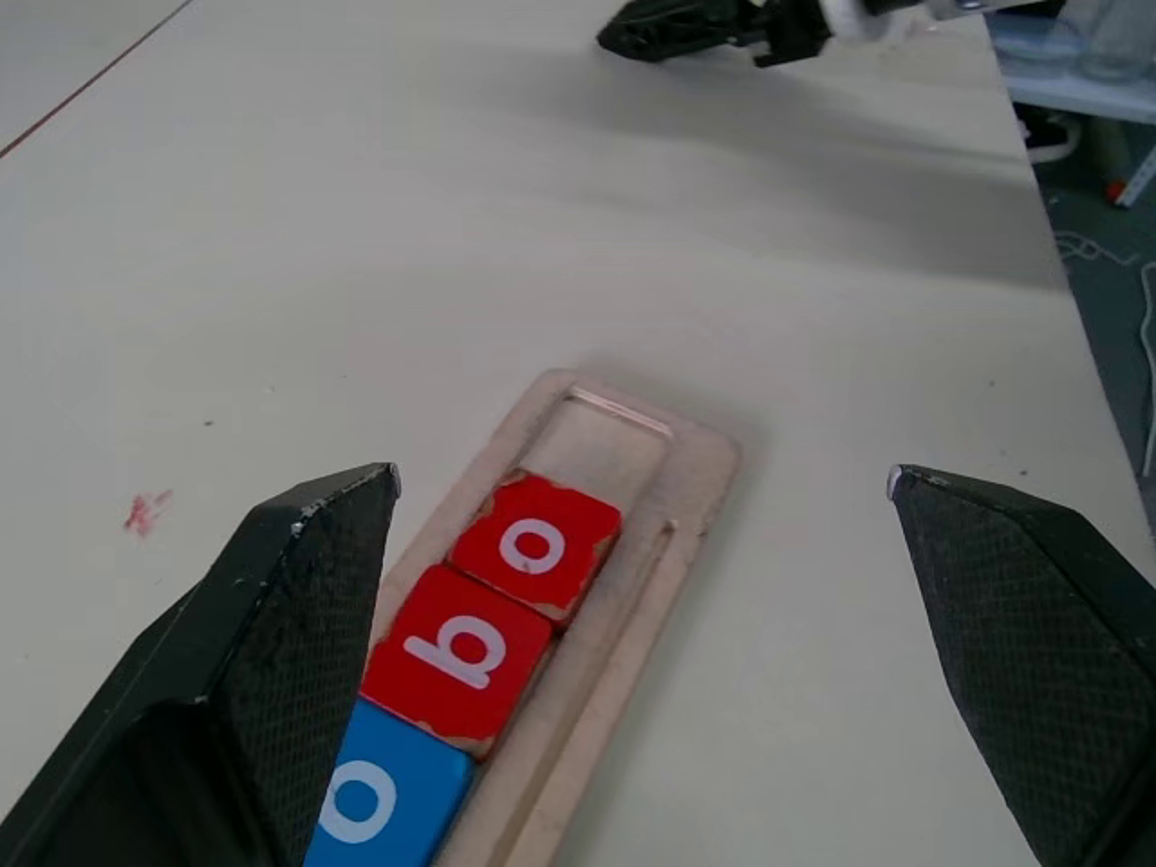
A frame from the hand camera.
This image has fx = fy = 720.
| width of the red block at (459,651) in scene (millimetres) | 31 |
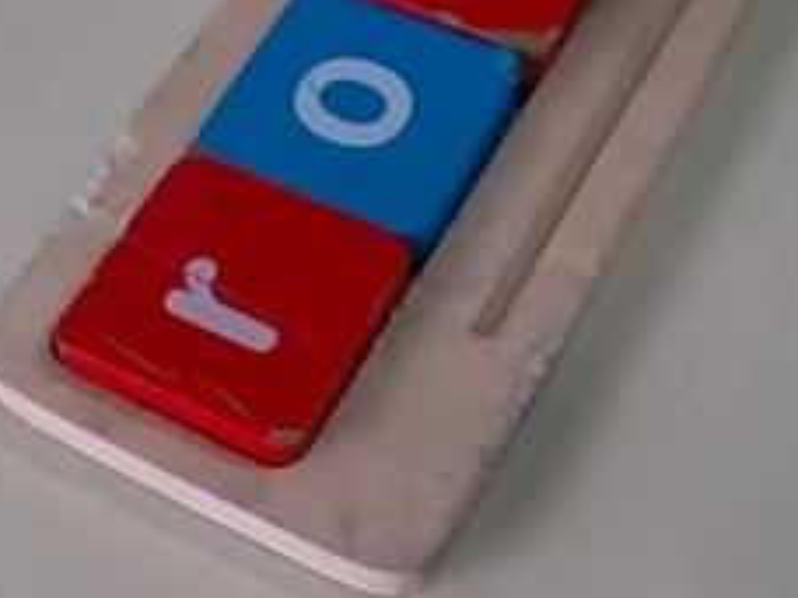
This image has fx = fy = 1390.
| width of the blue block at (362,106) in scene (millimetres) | 32 |
